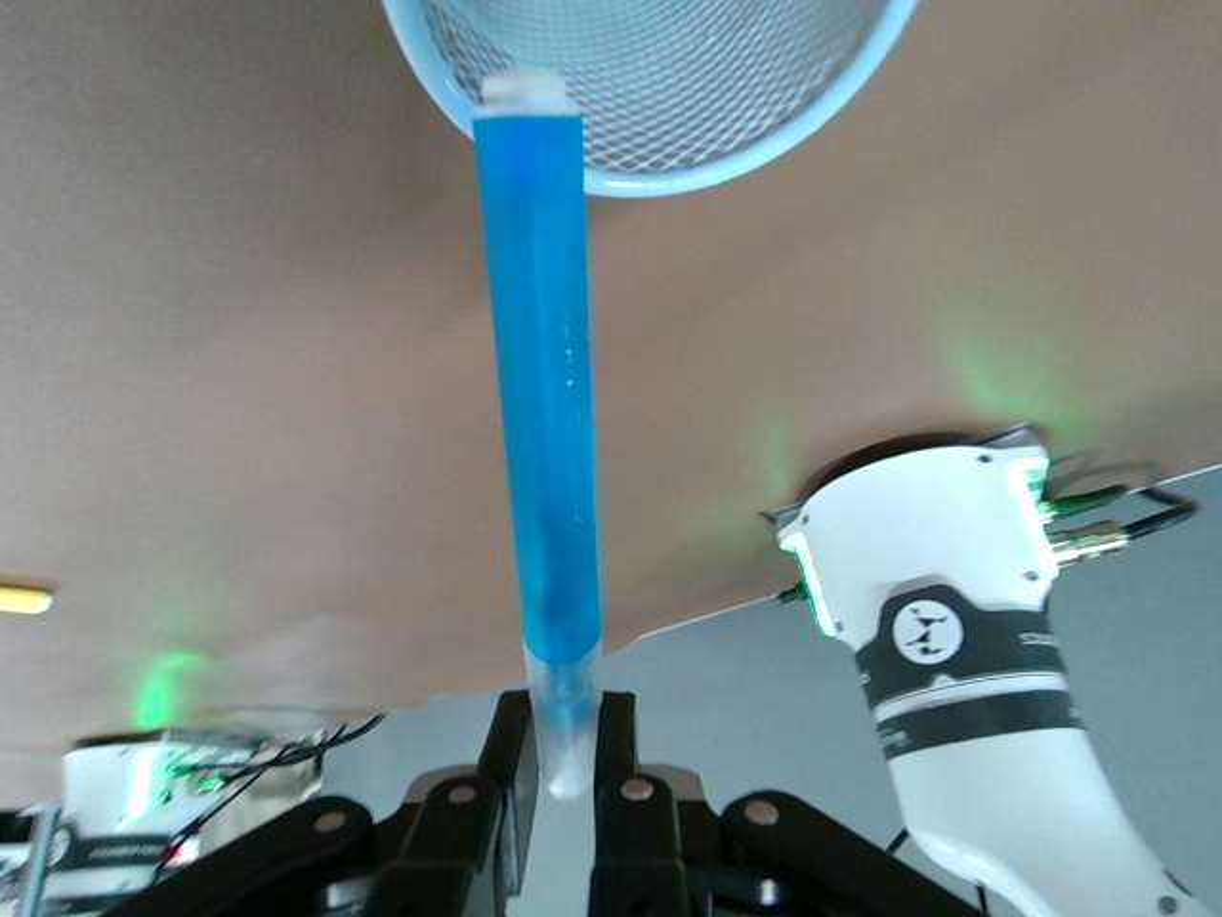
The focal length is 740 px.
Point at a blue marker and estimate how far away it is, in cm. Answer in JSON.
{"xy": [539, 383], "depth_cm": 10.5}
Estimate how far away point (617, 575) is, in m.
0.635
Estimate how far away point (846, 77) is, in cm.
13.4
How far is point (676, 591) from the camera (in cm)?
68.9
